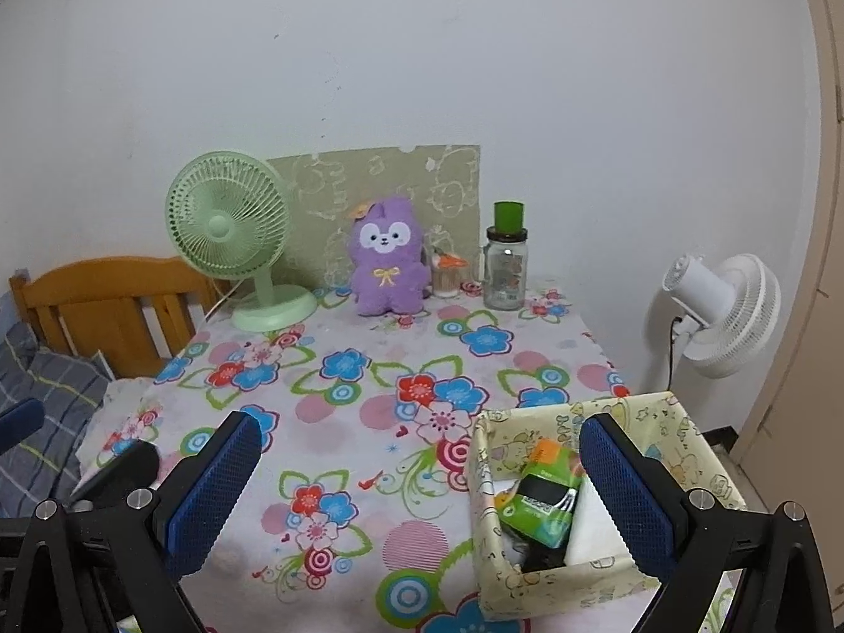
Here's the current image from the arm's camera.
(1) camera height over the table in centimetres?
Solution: 31.8 cm
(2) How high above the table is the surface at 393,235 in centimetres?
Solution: 12.8 cm
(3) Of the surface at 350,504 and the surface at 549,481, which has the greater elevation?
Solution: the surface at 549,481
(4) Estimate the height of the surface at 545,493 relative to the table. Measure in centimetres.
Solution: 8.6 cm
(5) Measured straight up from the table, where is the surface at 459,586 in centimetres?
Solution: 0.0 cm
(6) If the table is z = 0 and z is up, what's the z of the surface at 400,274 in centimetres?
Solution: 7.0 cm
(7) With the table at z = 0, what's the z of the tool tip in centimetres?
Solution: 22.7 cm
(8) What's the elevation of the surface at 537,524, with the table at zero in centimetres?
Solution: 7.4 cm
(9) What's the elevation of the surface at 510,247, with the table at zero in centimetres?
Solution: 11.7 cm
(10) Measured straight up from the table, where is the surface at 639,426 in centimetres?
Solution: 6.7 cm
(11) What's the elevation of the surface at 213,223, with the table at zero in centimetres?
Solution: 21.4 cm
